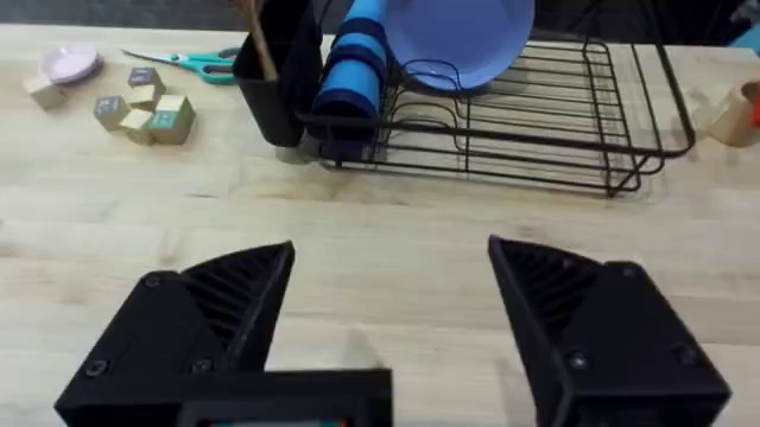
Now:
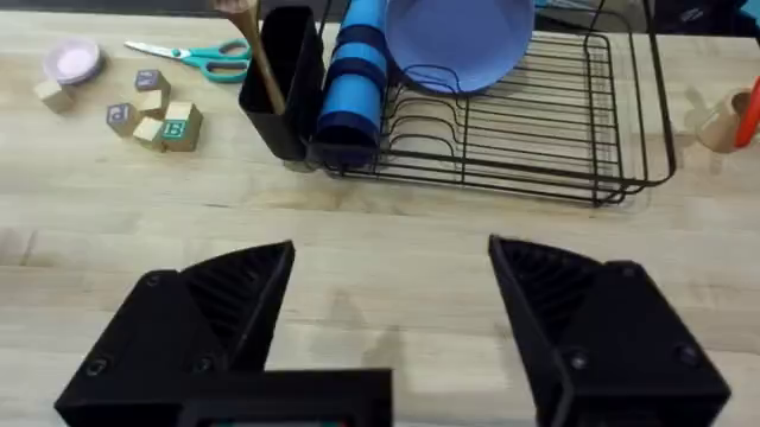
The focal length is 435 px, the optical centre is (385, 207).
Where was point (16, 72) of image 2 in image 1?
[9, 75]
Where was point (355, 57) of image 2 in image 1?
[355, 44]
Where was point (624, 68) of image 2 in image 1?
[627, 72]
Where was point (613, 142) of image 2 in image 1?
[622, 134]
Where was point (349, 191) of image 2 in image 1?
[346, 182]
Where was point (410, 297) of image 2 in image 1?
[412, 287]
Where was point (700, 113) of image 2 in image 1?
[707, 110]
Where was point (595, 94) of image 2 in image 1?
[598, 91]
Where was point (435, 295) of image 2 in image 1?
[439, 286]
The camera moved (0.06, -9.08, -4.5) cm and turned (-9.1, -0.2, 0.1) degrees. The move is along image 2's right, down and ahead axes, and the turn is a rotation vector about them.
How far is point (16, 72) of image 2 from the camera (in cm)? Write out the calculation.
Match in image 1: (9, 75)
Lens distortion: small
Without the rotation = (9, 75) rotated by (9.1, 0.2, -0.1) degrees = (-13, -4)
Parallax in y = -4 − 72 = -76 px
Pixels from centre = -4 − 207 = -211 px
Depth = (focal length × move down − pixels from centre × move ahead) / parallax = (435 × (-9.08) − (-211) × (-4.5)) / (-76) = (-3949.8 − 949.5) / (-76) = -4899.3 / (-76) = 64.5 cm
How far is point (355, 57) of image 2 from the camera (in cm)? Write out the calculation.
Match in image 1: (355, 44)
Lens distortion: small
Without the rotation = (355, 44) rotated by (9.1, 0.2, -0.1) degrees = (354, -40)
Parallax in y = -40 − 57 = -97 px
Pixels from centre = -40 − 207 = -247 px
Depth = (focal length × move down − pixels from centre × move ahead) / parallax = (435 × (-9.08) − (-247) × (-4.5)) / (-97) = (-3949.8 − 1111.5) / (-97) = -5061.3 / (-97) = 52.2 cm
